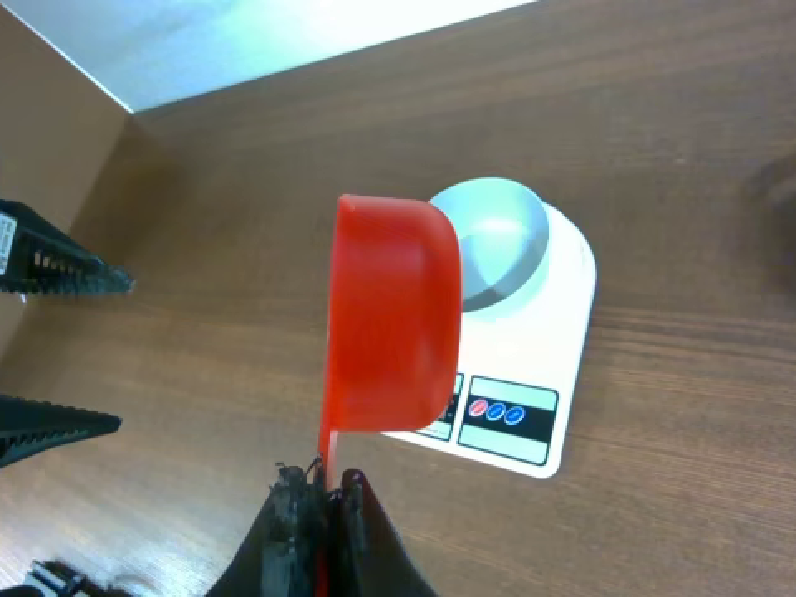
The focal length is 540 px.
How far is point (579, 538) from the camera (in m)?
0.362
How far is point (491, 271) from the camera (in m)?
0.441
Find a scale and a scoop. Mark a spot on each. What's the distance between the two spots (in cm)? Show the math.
Scale: at (499, 425), depth ~ 40.5 cm
Scoop: at (397, 267), depth ~ 9.8 cm
Offset across the image ~ 15.4 cm
Depth offset = 40.5 - 9.8 = 30.7 cm
Distance = sqrt(offset across the image**2 + depth offset**2) = sqrt(15.4**2 + 30.7**2) = 34.3 cm
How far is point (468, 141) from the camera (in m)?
0.573
